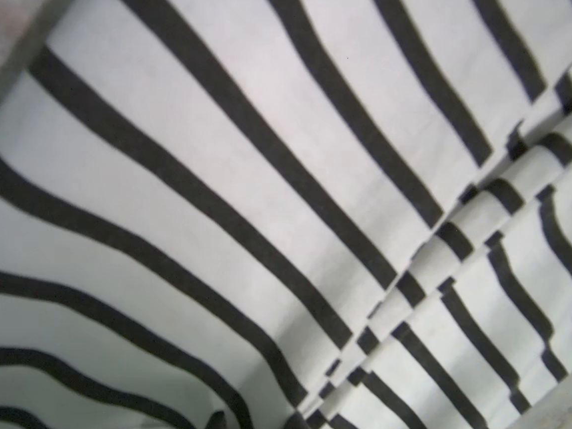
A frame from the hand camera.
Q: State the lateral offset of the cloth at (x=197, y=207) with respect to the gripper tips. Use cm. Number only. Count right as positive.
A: -1.2
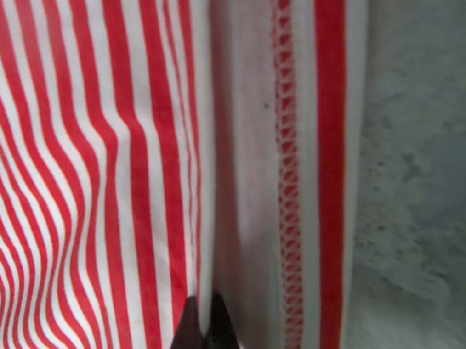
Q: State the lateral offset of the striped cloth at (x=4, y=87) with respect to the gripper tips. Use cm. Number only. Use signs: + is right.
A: -6.2
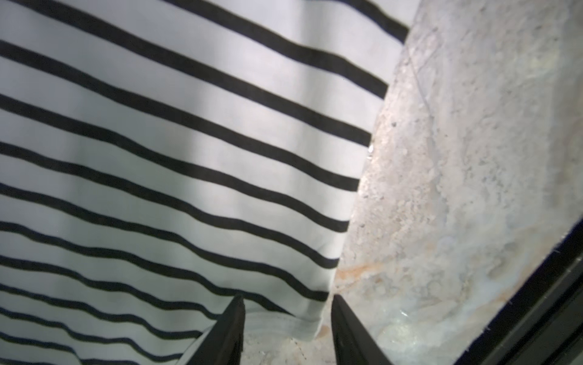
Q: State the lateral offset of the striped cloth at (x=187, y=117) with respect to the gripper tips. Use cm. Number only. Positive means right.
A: -4.1
